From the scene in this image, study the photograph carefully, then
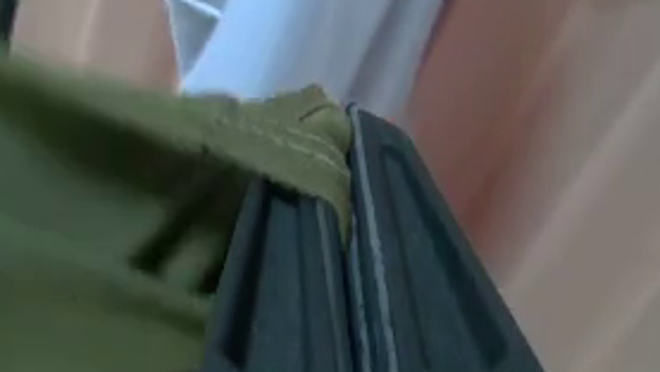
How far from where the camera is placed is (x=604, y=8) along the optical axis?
62.7 centimetres

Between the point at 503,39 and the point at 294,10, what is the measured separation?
0.37 m

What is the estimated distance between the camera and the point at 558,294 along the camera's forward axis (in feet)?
2.41

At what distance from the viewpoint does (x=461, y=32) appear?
0.69 metres

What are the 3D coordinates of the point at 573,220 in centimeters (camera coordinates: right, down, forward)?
(21.5, 3.0, 70.4)

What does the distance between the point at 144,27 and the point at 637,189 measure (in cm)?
55.6

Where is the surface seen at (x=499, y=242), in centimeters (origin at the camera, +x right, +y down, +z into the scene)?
(16.0, 5.3, 74.8)

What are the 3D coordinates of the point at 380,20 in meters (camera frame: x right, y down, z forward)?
(0.025, -0.084, 0.393)

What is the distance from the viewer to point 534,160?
70.1cm

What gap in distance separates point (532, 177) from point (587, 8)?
6.17 inches

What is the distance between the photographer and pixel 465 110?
715mm

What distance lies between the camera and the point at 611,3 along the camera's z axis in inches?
24.53

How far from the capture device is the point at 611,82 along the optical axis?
2.117ft

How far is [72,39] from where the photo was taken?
0.94 metres

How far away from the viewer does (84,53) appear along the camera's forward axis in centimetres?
94.5

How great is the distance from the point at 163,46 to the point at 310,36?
581mm
